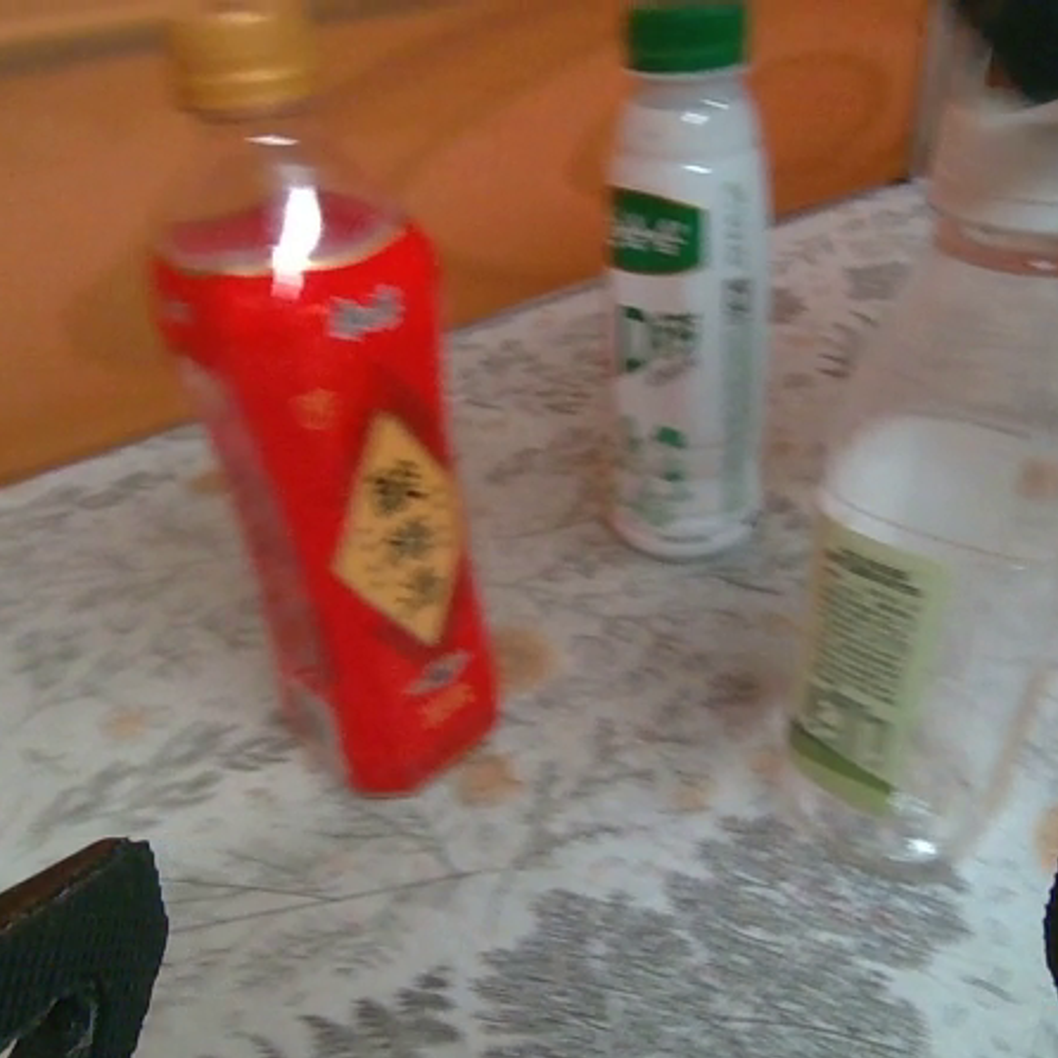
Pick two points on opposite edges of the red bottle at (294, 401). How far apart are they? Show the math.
True span ≈ 5.9 cm
Opposite edges: (210, 431), (441, 350)
Span in pixels = √((441 − 210)² + (431 − 350)²) = 245 px
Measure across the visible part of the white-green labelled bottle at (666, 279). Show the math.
True span ≈ 5.5 cm
Opposite edges: (610, 279), (767, 279)
Span in pixels = 767 − 610 = 157 px
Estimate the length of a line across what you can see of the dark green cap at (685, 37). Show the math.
True span ≈ 3.6 cm
Opposite edges: (627, 37), (746, 37)
Span in pixels = 746 − 627 = 119 px
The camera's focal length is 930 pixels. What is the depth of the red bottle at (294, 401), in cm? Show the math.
Depth = focal length × true span / span in pixels = 930 × 5.9 / 245 = 22.4 cm
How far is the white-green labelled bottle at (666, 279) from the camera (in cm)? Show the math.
Depth = focal length × true span / span in pixels = 930 × 5.5 / 157 = 32.6 cm
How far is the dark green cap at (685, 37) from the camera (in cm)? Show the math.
Depth = focal length × true span / span in pixels = 930 × 3.6 / 119 = 28.1 cm
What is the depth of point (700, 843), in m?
0.281
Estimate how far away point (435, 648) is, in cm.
27.4
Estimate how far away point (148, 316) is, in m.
0.510
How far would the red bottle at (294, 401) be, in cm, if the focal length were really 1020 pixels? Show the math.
Depth = focal length × true span / span in pixels = 1020 × 5.9 / 245 = 24.6 cm
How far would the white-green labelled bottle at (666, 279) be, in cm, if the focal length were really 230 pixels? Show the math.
Depth = focal length × true span / span in pixels = 230 × 5.5 / 157 = 8.1 cm
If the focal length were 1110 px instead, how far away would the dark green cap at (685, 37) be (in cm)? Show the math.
Depth = focal length × true span / span in pixels = 1110 × 3.6 / 119 = 33.6 cm
